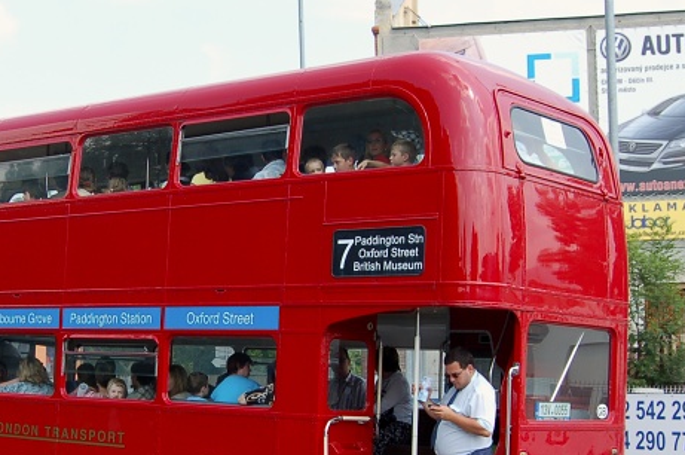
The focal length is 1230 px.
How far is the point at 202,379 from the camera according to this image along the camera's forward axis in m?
9.93

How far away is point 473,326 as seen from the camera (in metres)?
9.69

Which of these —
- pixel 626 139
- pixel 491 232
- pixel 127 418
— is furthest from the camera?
pixel 626 139

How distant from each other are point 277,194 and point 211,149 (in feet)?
2.96

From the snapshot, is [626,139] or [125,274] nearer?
[125,274]

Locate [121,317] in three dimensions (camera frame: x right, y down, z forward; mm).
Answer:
(-1899, 770, 10426)

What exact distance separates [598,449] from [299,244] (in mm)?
2768

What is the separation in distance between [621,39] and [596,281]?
20.3m

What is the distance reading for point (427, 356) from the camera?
32.8 ft

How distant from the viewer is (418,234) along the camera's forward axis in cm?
855

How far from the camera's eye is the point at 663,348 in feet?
75.0

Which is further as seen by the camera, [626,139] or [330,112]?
[626,139]

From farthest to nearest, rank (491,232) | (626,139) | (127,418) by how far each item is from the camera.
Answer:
(626,139)
(127,418)
(491,232)

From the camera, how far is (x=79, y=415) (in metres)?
10.8

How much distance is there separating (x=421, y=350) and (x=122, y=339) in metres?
2.72

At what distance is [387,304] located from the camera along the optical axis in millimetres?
8665

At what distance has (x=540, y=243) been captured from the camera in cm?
895

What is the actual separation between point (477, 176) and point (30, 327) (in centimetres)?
484

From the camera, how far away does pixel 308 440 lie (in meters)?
9.04

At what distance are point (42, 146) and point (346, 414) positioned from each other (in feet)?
13.5

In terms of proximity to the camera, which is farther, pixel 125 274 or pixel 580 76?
pixel 580 76

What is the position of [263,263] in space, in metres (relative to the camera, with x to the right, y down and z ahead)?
(-0.61, 0.28, 9.46)

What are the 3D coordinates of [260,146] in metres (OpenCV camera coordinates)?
(-0.64, -0.64, 9.67)
